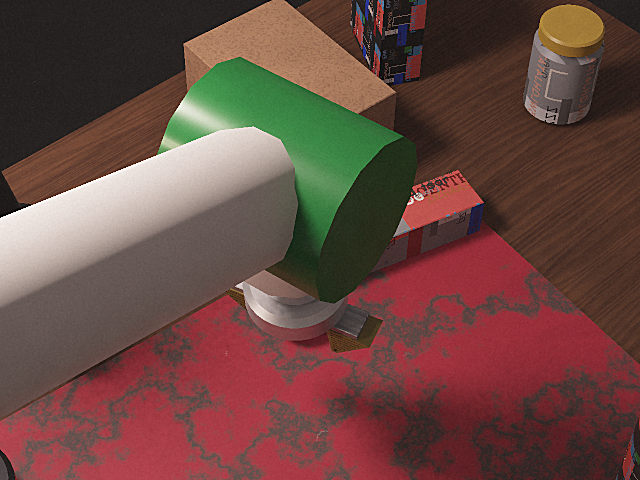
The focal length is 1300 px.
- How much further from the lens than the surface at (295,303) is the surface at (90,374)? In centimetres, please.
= 16.0
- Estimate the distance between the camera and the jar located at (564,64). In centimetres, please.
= 110.7
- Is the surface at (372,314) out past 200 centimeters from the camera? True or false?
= False.
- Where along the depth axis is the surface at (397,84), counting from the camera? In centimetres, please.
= 119.8
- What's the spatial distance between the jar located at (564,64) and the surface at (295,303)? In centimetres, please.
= 41.1
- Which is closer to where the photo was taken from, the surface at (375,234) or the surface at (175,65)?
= surface at (375,234)
